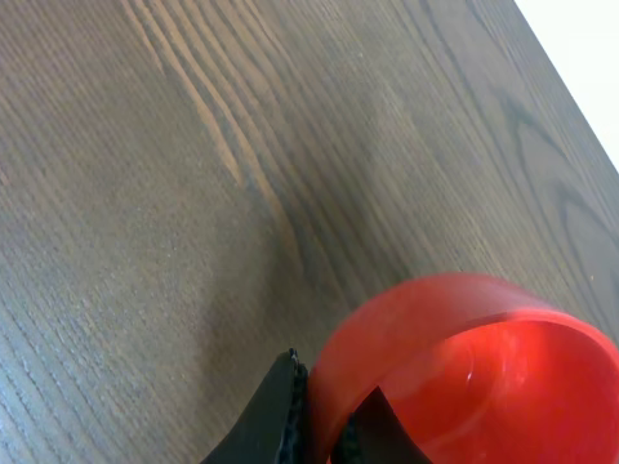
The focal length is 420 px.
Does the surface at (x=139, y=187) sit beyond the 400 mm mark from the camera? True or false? False
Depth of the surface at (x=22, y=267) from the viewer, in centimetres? Approx. 18.8 cm
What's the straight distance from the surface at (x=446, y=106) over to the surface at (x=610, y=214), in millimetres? Approx. 210 mm
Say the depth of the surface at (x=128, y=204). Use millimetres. Approx. 212 mm
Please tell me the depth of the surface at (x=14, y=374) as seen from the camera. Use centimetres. Approx. 17.9 cm
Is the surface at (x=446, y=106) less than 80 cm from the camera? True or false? True
